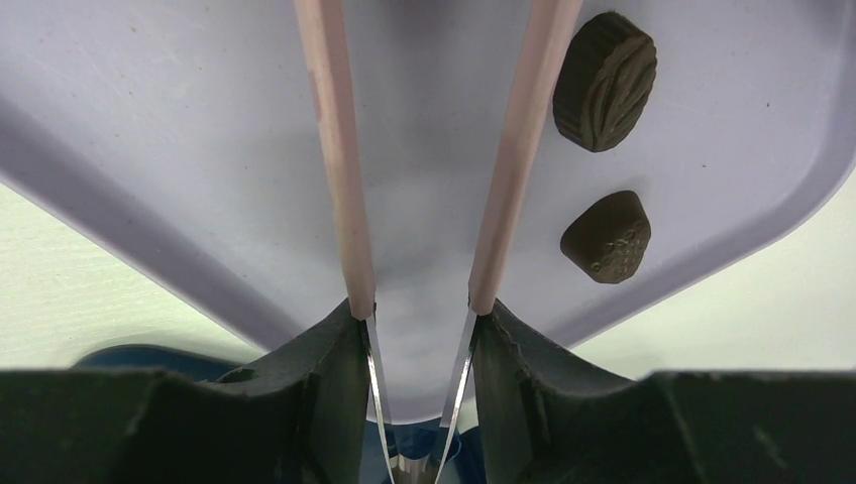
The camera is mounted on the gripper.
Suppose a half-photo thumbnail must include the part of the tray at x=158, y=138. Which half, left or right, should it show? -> left
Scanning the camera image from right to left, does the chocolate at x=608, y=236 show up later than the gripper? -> no
